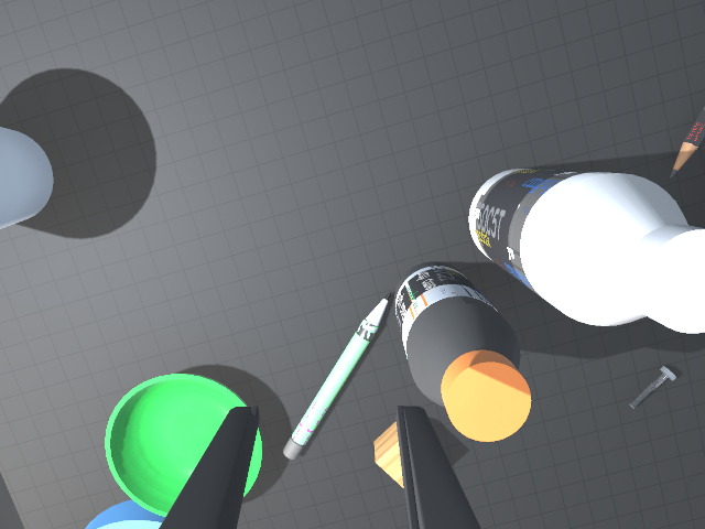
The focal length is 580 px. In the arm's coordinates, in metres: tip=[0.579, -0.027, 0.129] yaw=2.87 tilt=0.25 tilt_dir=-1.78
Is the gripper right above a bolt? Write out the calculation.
Bolt: pixel (651, 387)
Going straight down, the gripper lands at: (345, 263)
Error right in the image ~ 0.189 m
Error up in the image ~ -0.076 m
Image right, in the arm's axes = (cos(yaw), sin(yaw)) = (cos(2.87), sin(2.87)) = (-0.963, 0.268)
Image up, in the arm's axes = (-sin(yaw), cos(yaw)) = (-0.268, -0.963)
Move = error right * image right + error up * image up = 0.189 * (-0.963, 0.268) + (-0.076) * (-0.268, -0.963) = (-0.162, 0.124) m
Goal = tip + move = (0.579, -0.027) + (-0.162, 0.124) = (0.417, 0.097) m
Length of the move = sqrt((-0.162)**2 + 0.124**2) = 0.204 m
Lined up (within 0.02 m)? 0.204 >= 0.02, so no
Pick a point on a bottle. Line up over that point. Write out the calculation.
Bottle: pixel (462, 352)
Going straight down, the gripper lands at: (345, 263)
Error right in the image ~ 0.048 m
Error up in the image ~ -0.011 m
Image right, in the arm's axes = (cos(yaw), sin(yaw)) = (cos(2.87), sin(2.87)) = (-0.963, 0.268)
Image up, in the arm's axes = (-sin(yaw), cos(yaw)) = (-0.268, -0.963)
Move = error right * image right + error up * image up = 0.048 * (-0.963, 0.268) + (-0.011) * (-0.268, -0.963) = (-0.043, 0.023) m
Goal = tip + move = (0.579, -0.027) + (-0.043, 0.023) = (0.536, -0.004) m
Length of the move = sqrt((-0.043)**2 + 0.023**2) = 0.049 m
Already lined up (within 0.02 m)? 0.049 >= 0.02, so no
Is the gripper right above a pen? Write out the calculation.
Pen: pixel (335, 380)
Going straight down, the gripper lands at: (345, 263)
Error right in the image ~ -0.006 m
Error up in the image ~ -0.071 m
Image right, in the arm's axes = (cos(yaw), sin(yaw)) = (cos(2.87), sin(2.87)) = (-0.963, 0.268)
Image up, in the arm's axes = (-sin(yaw), cos(yaw)) = (-0.268, -0.963)
Move = error right * image right + error up * image up = -0.006 * (-0.963, 0.268) + (-0.071) * (-0.268, -0.963) = (0.025, 0.067) m
Goal = tip + move = (0.579, -0.027) + (0.025, 0.067) = (0.604, 0.040) m
Length of the move = sqrt(0.025**2 + 0.067**2) = 0.072 m
Lined up (within 0.02 m)? 0.072 >= 0.02, so no
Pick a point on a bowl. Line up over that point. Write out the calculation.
Bowl: pixel (167, 436)
Going straight down, the gripper lands at: (345, 263)
Error right in the image ~ -0.113 m
Error up in the image ~ -0.112 m
Image right, in the arm's axes = (cos(yaw), sin(yaw)) = (cos(2.87), sin(2.87)) = (-0.963, 0.268)
Image up, in the arm's axes = (-sin(yaw), cos(yaw)) = (-0.268, -0.963)
Move = error right * image right + error up * image up = -0.113 * (-0.963, 0.268) + (-0.112) * (-0.268, -0.963) = (0.139, 0.078) m
Goal = tip + move = (0.579, -0.027) + (0.139, 0.078) = (0.718, 0.051) m
Length of the move = sqrt(0.139**2 + 0.078**2) = 0.159 m
Already lined up (within 0.02 m)? 0.159 >= 0.02, so no
